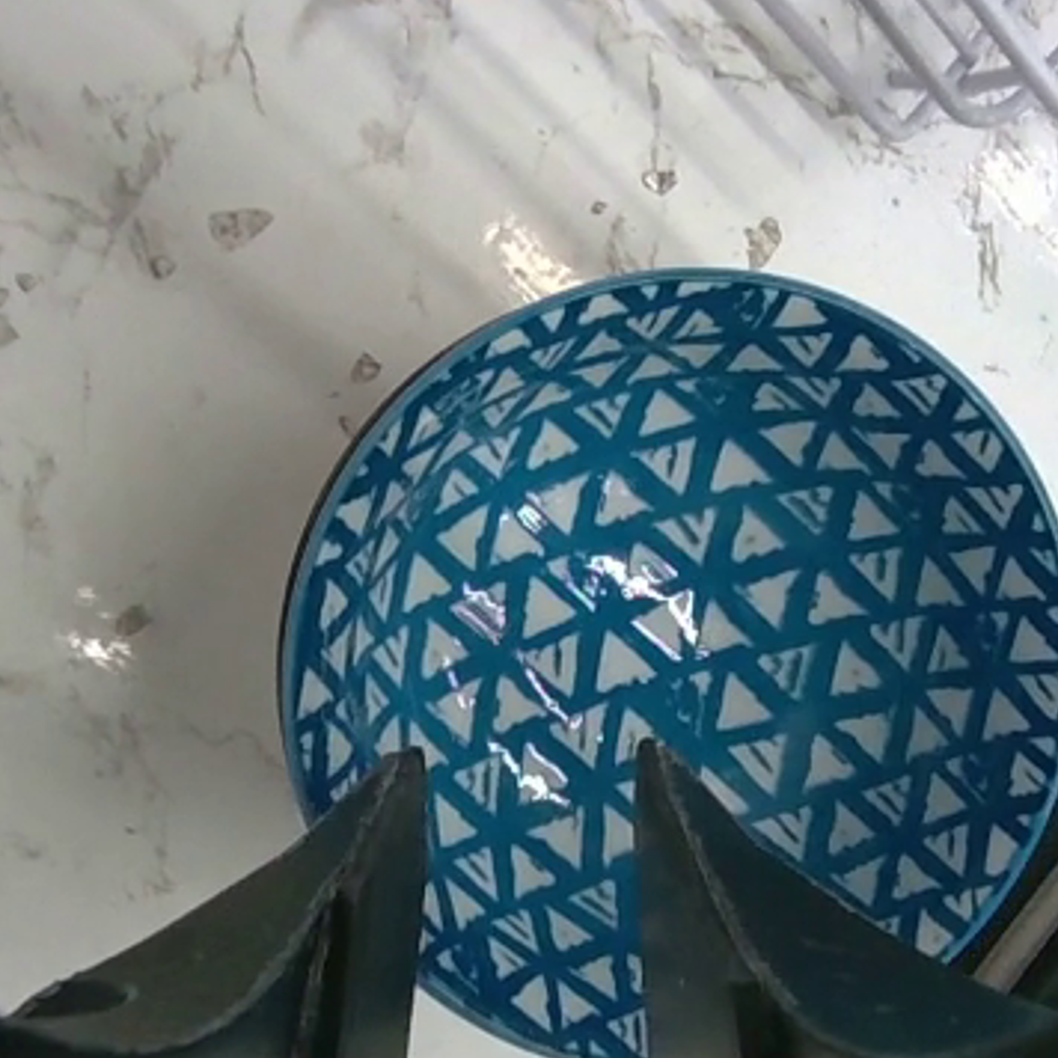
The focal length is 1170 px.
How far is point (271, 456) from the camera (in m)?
0.217
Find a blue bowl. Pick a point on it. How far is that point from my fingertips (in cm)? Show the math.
Where the fingertips would meet: pixel (527, 773), depth ≈ 14.9 cm
Blue bowl: pixel (705, 512), depth ≈ 19.9 cm
Ahead = object depth - fingertip depth = 19.9 - 14.9 = 5.0 cm
Right of the fingertips ≈ 3.0 cm
Down from the fingertips ≈ -3.8 cm
Total distance = √(ahead² + right² + down²) = √(5.0² + 3.0² + (-3.8)²) = 7.0 cm
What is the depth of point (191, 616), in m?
0.217
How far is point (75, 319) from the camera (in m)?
0.205
